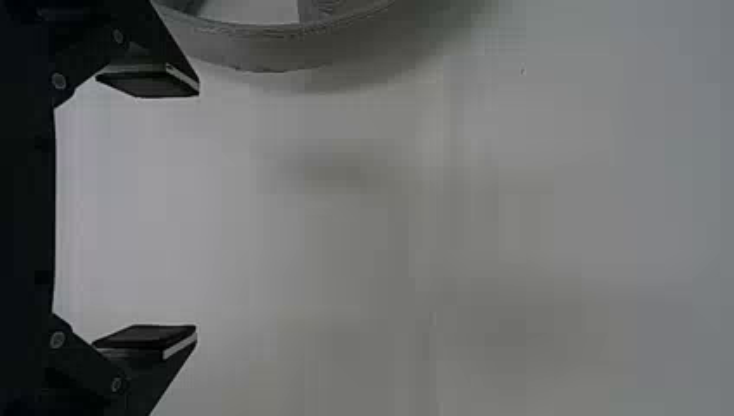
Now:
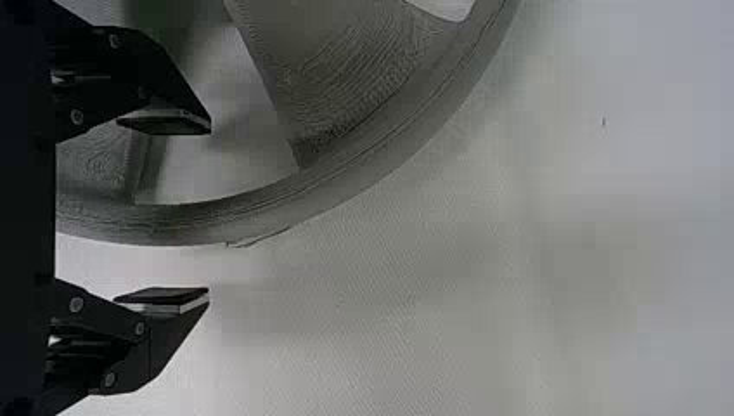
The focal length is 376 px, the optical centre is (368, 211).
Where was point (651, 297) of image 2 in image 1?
[520, 198]
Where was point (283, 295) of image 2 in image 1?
[264, 130]
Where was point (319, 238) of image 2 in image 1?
[302, 96]
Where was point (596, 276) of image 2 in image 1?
[487, 174]
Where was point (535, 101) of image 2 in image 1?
[480, 43]
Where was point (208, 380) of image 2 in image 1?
[193, 177]
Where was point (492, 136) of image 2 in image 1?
[444, 59]
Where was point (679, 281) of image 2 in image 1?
[541, 192]
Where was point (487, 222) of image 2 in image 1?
[423, 117]
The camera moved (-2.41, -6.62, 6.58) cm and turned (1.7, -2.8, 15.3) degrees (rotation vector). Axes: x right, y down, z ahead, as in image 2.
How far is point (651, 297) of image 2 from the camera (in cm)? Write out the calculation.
Match in image 1: (520, 198)
Lens distortion: small
With the camera's turn undone = (520, 198) rotated by (-1.7, 2.8, -15.3) degrees = (534, 166)
Disparity in y = 166 - 297 = -131 px
Pixels from centre = 166 - 211 = -45 px
Depth = (focal length × move down - pixels from centre × move ahead) / disparity = (376 × (-6.62) - (-45) × 6.58) / (-131) = (-2489.12 - (-296.1)) / (-131) = -2193.02 / (-131) = 16.7 cm
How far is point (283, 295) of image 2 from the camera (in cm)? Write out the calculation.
Match in image 1: (264, 130)
Lens distortion: small
With the camera's turn undone = (264, 130) rotated by (-1.7, 2.8, -15.3) degrees = (268, 170)
Disparity in y = 170 - 295 = -125 px
Pixels from centre = 170 - 211 = -41 px
Depth = (focal length × move down - pixels from centre × move ahead) / disparity = (376 × (-6.62) - (-41) × 6.58) / (-125) = (-2489.12 - (-269.78)) / (-125) = -2219.34 / (-125) = 17.8 cm
